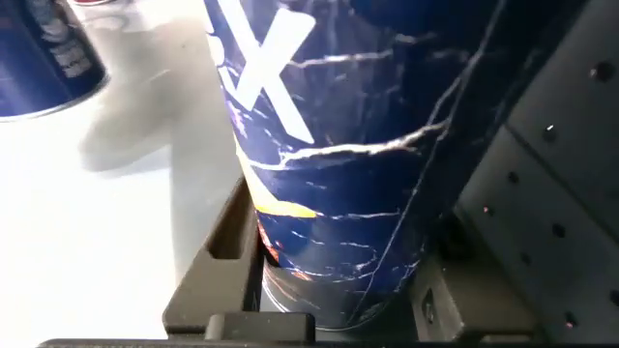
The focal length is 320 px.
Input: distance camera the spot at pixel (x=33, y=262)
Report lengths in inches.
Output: That's 6.9 in.
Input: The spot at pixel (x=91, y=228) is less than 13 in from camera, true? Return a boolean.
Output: true
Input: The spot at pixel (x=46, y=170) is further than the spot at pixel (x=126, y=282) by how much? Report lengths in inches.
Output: Around 2.0 in deeper.
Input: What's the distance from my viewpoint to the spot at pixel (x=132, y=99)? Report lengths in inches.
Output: Roughly 10.3 in from the viewpoint.
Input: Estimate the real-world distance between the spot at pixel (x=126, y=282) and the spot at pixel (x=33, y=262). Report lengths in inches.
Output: Somewhere around 2.3 in.
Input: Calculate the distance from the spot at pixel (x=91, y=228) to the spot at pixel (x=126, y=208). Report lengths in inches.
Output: Best guess: 0.8 in.
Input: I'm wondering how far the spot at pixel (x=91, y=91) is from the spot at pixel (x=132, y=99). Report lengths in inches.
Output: Best guess: 2.7 in.
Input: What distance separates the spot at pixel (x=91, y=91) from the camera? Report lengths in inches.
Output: Looks like 7.7 in.
